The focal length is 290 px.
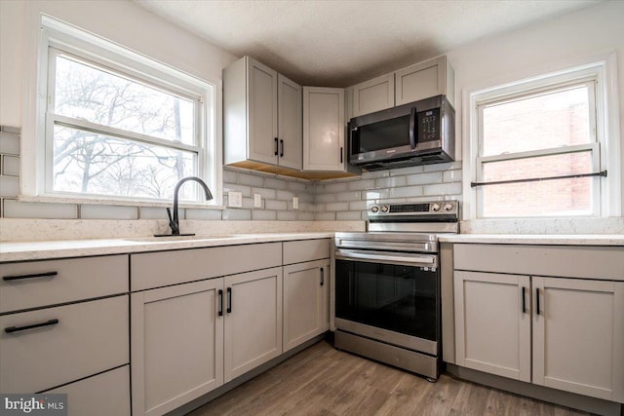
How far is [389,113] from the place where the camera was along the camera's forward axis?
7.97 feet

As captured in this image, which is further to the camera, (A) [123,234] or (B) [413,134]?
(B) [413,134]

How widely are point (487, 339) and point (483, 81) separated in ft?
6.28

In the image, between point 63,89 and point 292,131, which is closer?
point 63,89

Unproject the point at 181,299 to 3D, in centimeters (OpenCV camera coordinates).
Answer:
(-65, 46, 147)

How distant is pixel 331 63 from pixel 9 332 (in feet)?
8.79

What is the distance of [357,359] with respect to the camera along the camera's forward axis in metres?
2.17

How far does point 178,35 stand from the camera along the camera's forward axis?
2.16 m

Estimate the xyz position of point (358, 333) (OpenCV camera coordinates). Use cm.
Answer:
(35, 95, 220)

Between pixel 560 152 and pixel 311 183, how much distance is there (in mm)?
2153

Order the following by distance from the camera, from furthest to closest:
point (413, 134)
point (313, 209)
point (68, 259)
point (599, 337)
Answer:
point (313, 209)
point (413, 134)
point (599, 337)
point (68, 259)

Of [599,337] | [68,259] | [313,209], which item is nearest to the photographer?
[68,259]

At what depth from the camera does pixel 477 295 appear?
1812mm

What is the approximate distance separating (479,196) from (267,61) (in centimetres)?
216

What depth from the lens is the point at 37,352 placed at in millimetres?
1041

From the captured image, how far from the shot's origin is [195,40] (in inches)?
88.7

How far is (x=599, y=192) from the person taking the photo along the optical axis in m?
1.94

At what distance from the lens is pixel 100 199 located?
1.71 meters

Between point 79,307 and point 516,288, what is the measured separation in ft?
7.09

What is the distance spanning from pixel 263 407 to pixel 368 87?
2512 mm

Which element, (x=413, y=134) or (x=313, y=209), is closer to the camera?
(x=413, y=134)

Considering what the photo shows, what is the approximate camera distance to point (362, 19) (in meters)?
2.06

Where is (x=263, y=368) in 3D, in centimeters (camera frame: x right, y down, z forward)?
(-32, 108, 196)
